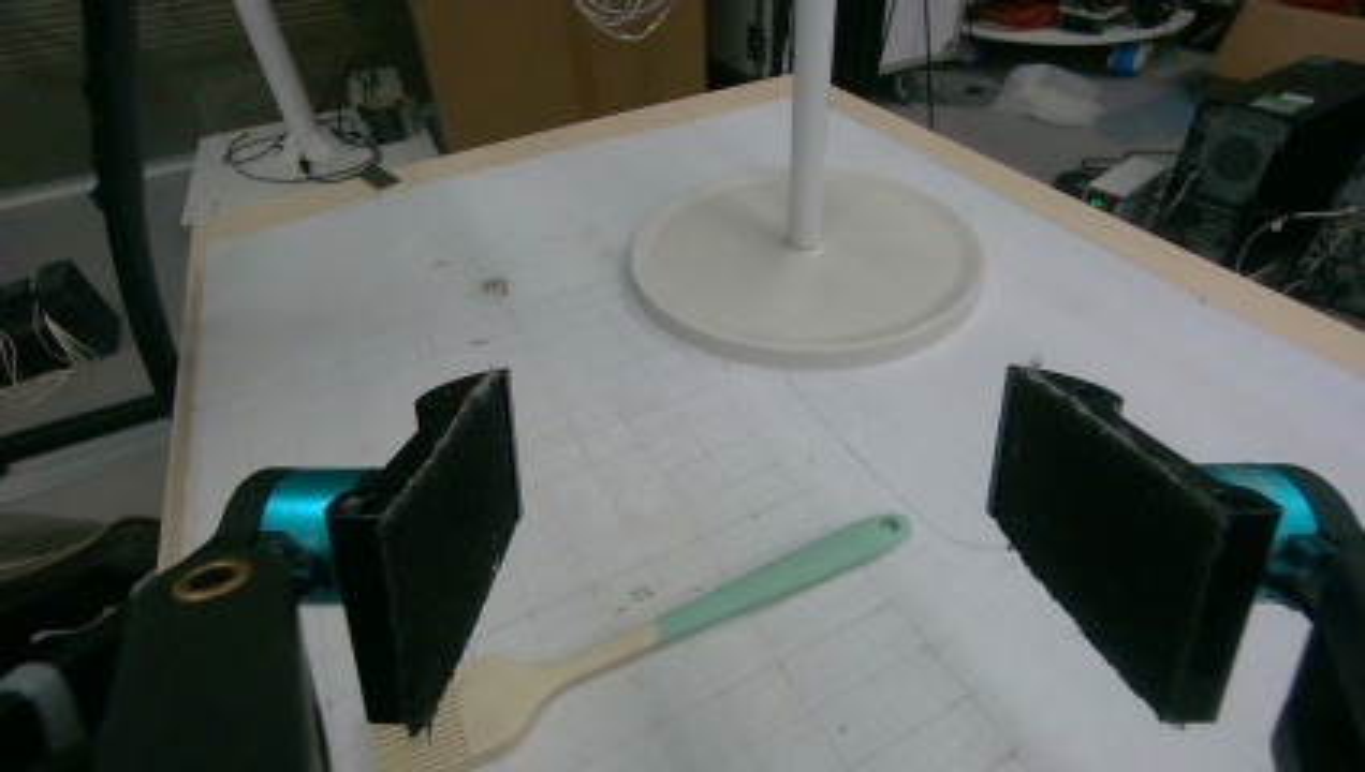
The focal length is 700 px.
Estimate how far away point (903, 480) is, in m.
0.293
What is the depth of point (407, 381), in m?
0.365
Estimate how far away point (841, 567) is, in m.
0.259
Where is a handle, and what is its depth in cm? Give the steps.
Location: (841, 551)
Opposite edges: (659, 630), (906, 522)
Apparent span = √((906 - 659)² + (630 - 522)²) = 270 px
Actual span ≈ 10.4 cm
Depth = focal length · actual span / apparent span = 700 · 10.4 / 270 = 27.0 cm
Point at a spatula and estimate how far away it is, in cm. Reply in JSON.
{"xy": [500, 693], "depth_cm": 22.9}
